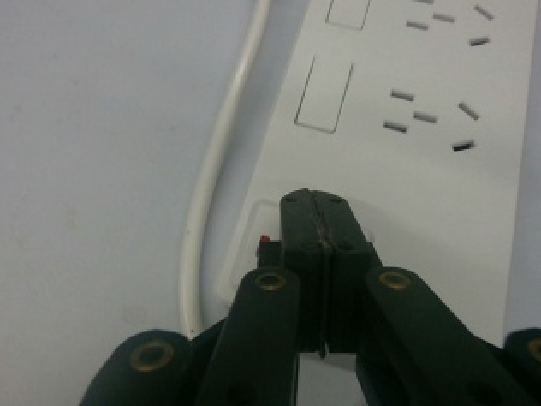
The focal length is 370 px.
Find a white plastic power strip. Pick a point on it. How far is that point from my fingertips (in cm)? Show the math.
Where the fingertips would meet: pixel (306, 221), depth ~ 11.2 cm
White plastic power strip: pixel (396, 129), depth ~ 12.6 cm
Forward = object depth - fingertip depth = 12.6 - 11.2 = 1.4 cm
Right of the fingertips ~ 3.2 cm
Down from the fingertips ~ -3.1 cm
Total distance = sqrt(forward**2 + right**2 + down**2) = sqrt(1.4**2 + 3.2**2 + (-3.1)**2) = 4.7 cm
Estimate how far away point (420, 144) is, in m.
0.123
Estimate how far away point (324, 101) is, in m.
0.128
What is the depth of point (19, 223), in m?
0.141
